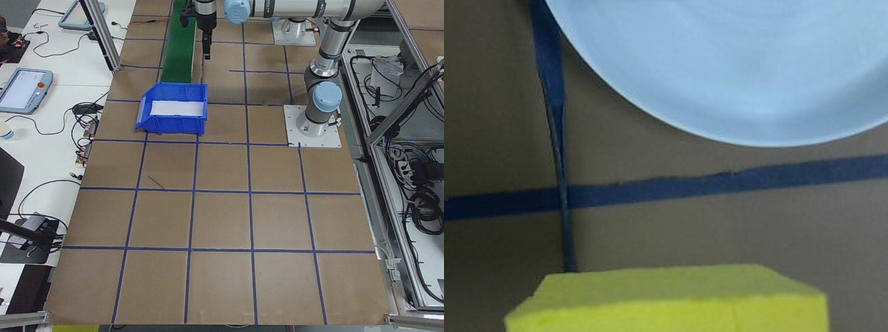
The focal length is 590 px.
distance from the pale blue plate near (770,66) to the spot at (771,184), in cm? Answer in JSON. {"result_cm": 4.8}
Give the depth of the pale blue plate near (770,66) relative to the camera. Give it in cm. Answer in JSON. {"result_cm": 23.7}
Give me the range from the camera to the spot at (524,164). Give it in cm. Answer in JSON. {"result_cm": 24.1}
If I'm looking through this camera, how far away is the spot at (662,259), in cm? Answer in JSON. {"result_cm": 25.2}
